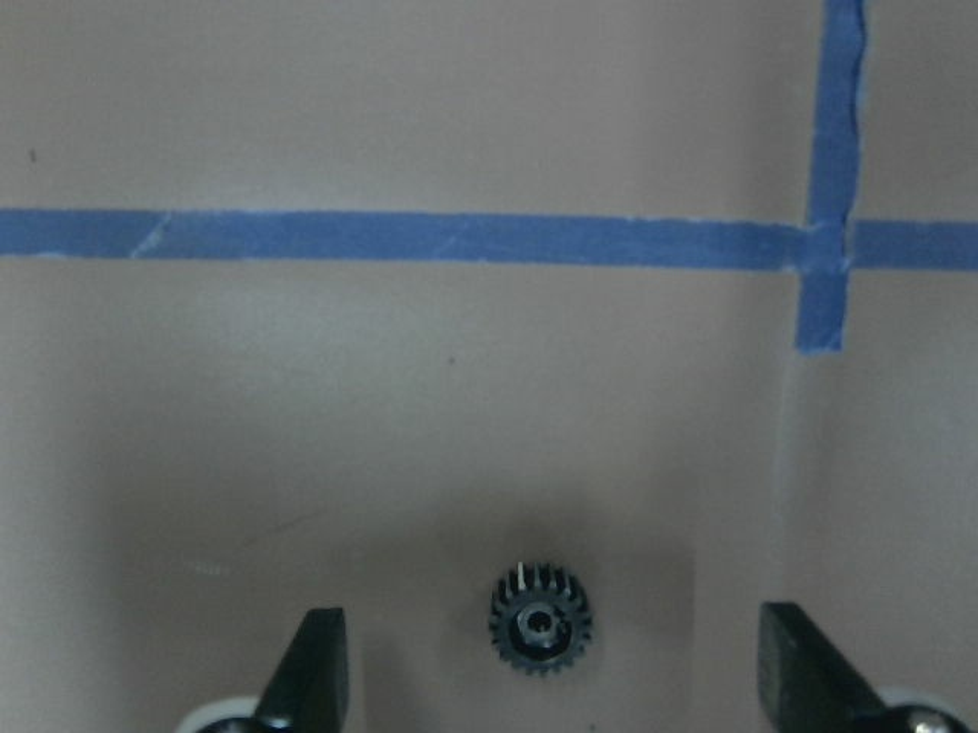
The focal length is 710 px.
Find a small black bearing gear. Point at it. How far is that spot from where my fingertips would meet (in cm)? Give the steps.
Where the fingertips would meet: at (547, 622), depth ≈ 16.0 cm
Small black bearing gear: at (538, 611), depth ≈ 15.1 cm
Forward = object depth − fingertip depth = 15.1 − 16.0 = -0.9 cm
Right of the fingertips ≈ -0.3 cm
Down from the fingertips ≈ -0.6 cm
Distance = √(forward² + right² + down²) = √((-0.9)² + (-0.3)² + (-0.6)²) = 1.1 cm
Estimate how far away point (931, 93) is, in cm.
14.0
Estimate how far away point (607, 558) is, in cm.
15.4
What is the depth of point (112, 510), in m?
0.15
